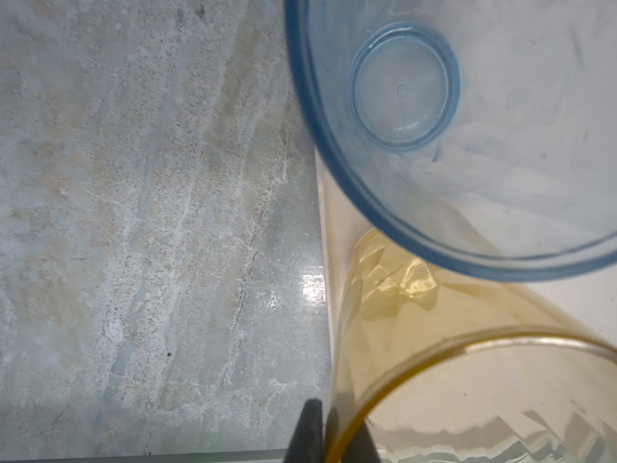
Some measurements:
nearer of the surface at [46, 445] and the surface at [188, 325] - The surface at [188, 325].
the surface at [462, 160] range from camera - 18.4 centimeters.
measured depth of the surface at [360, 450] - 7.4 centimeters.
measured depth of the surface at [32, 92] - 20.2 centimeters.
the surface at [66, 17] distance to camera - 18.9 centimeters.
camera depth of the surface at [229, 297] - 22.5 centimeters.
